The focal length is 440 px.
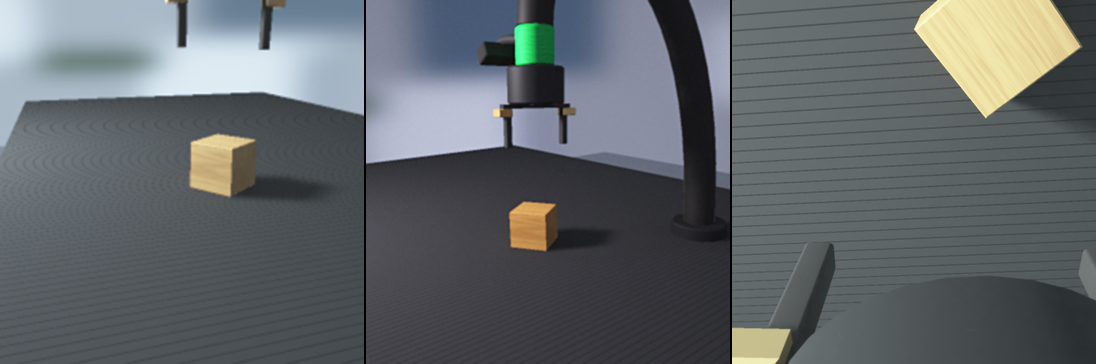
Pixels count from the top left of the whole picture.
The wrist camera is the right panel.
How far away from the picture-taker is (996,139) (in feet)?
0.966

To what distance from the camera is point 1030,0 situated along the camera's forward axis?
0.201m

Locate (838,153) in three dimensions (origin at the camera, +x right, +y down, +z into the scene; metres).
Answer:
(-0.052, -0.020, 0.308)

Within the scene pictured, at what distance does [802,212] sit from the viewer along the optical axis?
33.2 cm

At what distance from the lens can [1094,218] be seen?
316 millimetres

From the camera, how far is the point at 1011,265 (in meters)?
0.341

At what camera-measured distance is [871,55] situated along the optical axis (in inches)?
10.83

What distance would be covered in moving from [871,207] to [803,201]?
5.0 cm

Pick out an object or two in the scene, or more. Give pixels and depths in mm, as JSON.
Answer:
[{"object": "cube", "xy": [997, 45], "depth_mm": 211}]

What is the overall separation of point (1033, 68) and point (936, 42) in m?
0.049

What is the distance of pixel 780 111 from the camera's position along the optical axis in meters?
0.297

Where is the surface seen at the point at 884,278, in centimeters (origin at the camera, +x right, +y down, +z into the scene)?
(-2.3, 7.7, 35.5)

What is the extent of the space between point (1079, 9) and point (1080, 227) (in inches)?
6.02

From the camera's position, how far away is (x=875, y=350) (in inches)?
2.40
